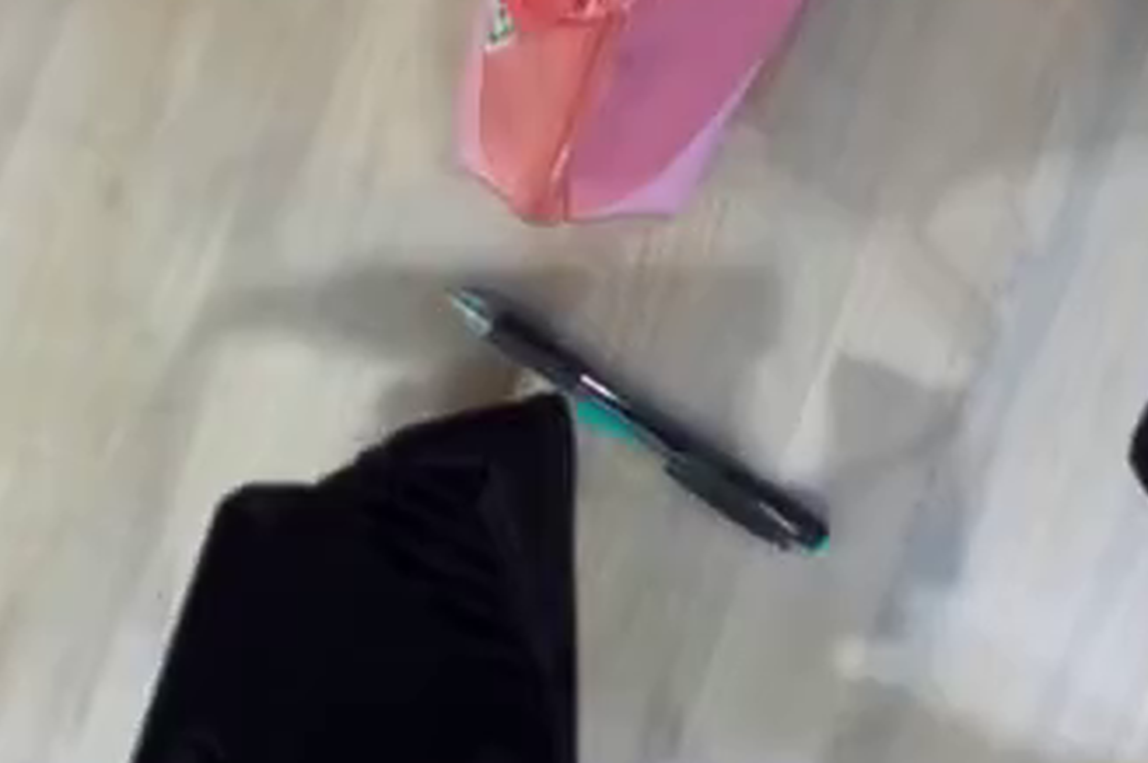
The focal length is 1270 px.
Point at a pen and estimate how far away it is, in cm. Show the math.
Location: (712, 477)
Edges: (453, 297), (820, 549)
Size in the image = √((820 − 453)² + (549 − 297)²) = 445 px
Actual size ≈ 14.3 cm
Depth = focal length × actual size / size in the image = 1270 × 14.3 / 445 = 40.8 cm
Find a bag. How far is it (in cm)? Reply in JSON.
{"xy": [621, 50], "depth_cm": 33.6}
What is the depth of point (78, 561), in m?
0.41
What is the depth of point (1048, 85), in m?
0.43
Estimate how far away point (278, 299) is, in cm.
41.8
